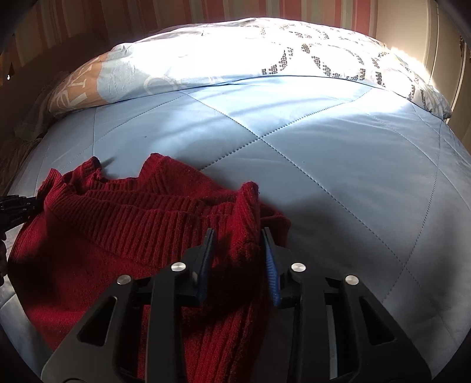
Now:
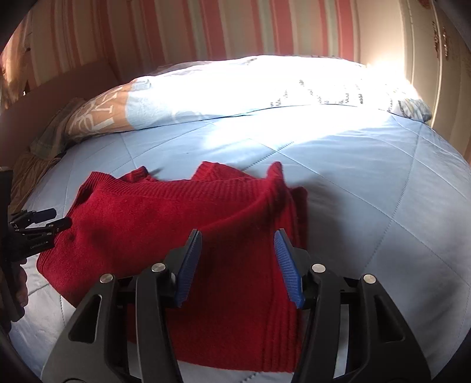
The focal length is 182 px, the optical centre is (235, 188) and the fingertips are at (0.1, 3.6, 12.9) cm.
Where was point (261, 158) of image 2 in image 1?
[235, 147]
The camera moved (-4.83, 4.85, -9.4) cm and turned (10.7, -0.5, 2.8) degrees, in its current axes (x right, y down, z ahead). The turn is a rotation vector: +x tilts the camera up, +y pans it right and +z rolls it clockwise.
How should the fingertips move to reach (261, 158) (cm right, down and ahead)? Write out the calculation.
In image 1: (235, 147)
Lens distortion: small
With the camera's turn undone = (235, 147) rotated by (-10.7, 0.5, -2.8) degrees = (235, 182)
Shift in x = 235 - 261 = -26 px
Pixels from centre = 235 - 235 = 0 px
Depth = (focal length × move right - pixels from centre × move ahead) / shift = (182 × (-4.83) - 0 × (-9.4)) / (-26) = (-879.06 - 0) / (-26) = -879.06 / (-26) = 33.8 cm
Right of the camera ≈ 4.8 cm
Down from the camera ≈ -5.8 cm
From the fingertips = (right, down, depth) - fingertips = (4.8, -5.8, 33.8) - (0.1, 3.6, 12.9) = (4.7, -9.4, 20.9) cm
Between the fingers? no
